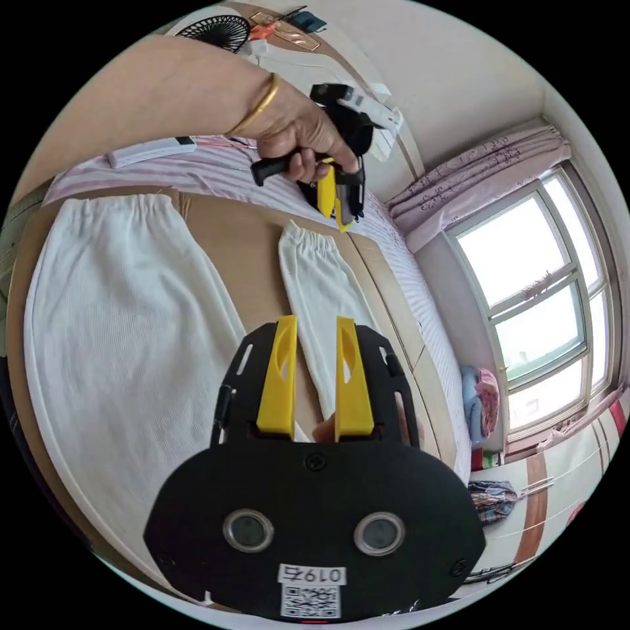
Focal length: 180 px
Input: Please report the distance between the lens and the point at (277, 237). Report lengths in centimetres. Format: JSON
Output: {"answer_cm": 36.0}
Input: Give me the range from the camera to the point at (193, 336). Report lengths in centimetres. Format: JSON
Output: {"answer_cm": 18.5}
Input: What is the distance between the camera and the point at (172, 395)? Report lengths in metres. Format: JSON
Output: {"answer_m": 0.151}
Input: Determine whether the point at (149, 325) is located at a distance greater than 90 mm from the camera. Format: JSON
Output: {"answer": true}
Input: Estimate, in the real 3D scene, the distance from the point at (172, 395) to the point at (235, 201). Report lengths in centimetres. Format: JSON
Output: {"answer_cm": 36.3}
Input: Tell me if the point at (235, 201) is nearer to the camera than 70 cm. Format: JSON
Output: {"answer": true}
